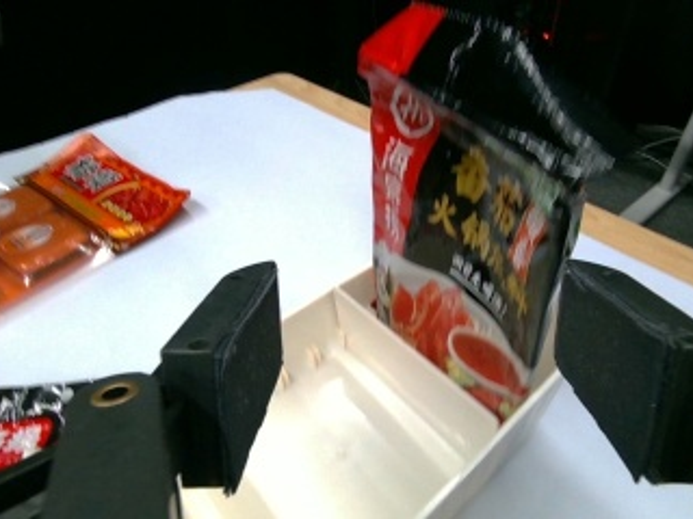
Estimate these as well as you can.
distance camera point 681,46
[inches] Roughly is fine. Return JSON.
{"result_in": 65}
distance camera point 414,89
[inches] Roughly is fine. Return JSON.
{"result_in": 7}
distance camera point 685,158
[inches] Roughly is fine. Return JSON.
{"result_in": 56}
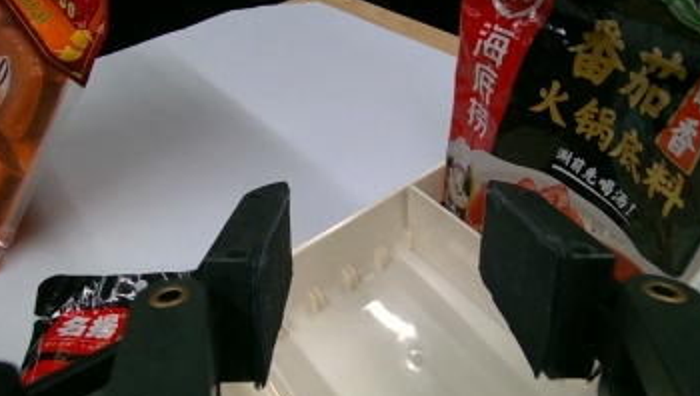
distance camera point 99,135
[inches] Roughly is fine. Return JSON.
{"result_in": 16}
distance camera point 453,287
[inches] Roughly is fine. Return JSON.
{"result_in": 11}
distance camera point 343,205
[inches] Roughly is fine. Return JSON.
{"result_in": 13}
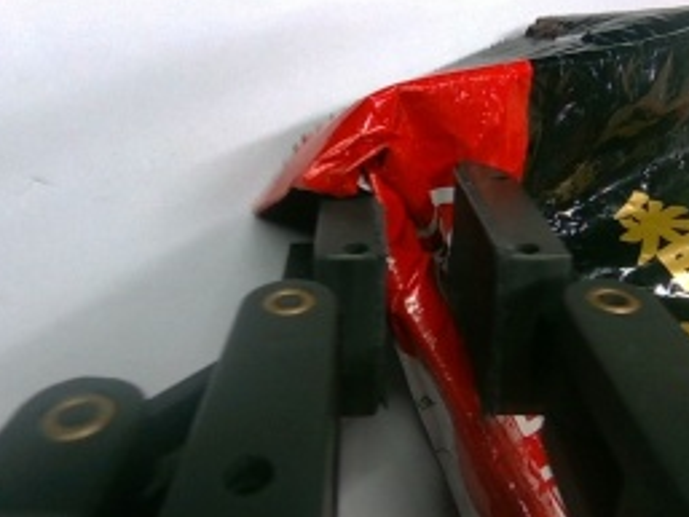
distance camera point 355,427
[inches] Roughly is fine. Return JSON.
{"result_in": 4}
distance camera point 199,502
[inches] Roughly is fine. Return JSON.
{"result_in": 2}
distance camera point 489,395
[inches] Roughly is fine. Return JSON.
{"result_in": 3}
